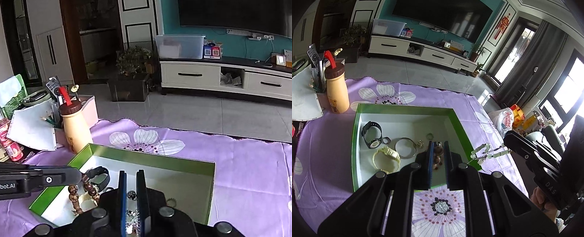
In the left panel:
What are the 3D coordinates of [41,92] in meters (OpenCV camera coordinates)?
(-0.402, -0.105, 0.634)

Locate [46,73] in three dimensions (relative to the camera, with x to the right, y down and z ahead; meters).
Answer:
(-1.695, -0.807, 2.803)

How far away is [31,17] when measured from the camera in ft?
7.70

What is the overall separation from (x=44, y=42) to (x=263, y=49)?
121.22 inches

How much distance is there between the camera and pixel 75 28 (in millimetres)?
2461

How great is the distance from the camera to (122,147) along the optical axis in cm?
50.1

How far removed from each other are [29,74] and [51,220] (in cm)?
406.4

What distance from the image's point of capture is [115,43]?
367.7cm

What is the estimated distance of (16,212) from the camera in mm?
299

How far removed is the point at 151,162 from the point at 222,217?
0.18 meters

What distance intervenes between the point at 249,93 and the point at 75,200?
186.0cm

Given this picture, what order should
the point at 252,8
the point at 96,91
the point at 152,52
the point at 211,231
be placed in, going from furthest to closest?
1. the point at 96,91
2. the point at 152,52
3. the point at 252,8
4. the point at 211,231

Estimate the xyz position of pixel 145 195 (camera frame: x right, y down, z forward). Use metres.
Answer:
(0.000, 0.041, 0.094)

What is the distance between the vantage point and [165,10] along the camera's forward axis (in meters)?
1.81

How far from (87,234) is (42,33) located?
320.6cm

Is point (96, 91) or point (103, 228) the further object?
point (96, 91)

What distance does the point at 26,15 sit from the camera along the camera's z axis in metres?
2.35

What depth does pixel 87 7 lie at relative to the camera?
3478 millimetres

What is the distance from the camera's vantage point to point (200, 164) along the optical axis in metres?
0.33

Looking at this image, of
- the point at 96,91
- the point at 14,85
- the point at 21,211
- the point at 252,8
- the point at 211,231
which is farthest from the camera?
the point at 96,91

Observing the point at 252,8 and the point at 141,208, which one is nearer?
the point at 141,208

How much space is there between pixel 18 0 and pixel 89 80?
2.59 metres

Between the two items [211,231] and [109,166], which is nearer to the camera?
[211,231]
